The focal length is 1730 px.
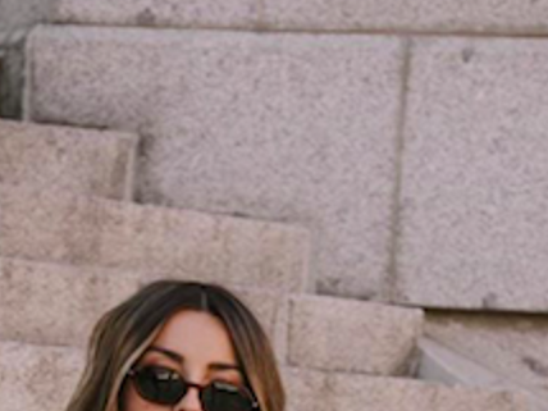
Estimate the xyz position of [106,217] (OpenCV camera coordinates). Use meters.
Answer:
(-0.57, 0.04, 5.83)

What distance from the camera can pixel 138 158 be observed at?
7006 millimetres

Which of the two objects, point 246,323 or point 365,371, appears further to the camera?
point 365,371

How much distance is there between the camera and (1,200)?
18.1ft

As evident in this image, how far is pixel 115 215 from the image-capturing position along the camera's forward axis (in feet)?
19.2

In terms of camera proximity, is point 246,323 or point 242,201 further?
point 242,201

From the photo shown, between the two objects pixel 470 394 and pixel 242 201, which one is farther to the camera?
pixel 242 201

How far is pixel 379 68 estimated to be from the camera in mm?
6816

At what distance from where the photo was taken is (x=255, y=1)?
7.03 metres

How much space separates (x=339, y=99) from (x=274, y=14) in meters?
0.47

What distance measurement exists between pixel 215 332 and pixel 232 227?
11.9ft

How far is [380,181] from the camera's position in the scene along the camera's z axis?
22.3ft

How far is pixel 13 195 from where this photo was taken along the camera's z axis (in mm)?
5546

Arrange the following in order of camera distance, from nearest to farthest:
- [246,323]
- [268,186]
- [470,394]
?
[246,323] < [470,394] < [268,186]

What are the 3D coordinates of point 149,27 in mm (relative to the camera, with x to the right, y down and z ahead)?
(-515, -733, 7122)

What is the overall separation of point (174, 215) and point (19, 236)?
2.21 feet

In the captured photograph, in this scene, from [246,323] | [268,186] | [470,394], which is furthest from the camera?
[268,186]

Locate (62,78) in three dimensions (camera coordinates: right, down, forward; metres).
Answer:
(-0.87, -0.52, 7.06)

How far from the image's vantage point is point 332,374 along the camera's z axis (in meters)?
5.39

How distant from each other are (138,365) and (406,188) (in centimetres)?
415

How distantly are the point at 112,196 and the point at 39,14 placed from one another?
1.01m

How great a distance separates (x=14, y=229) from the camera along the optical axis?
5554 mm

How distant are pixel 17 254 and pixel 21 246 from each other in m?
0.03
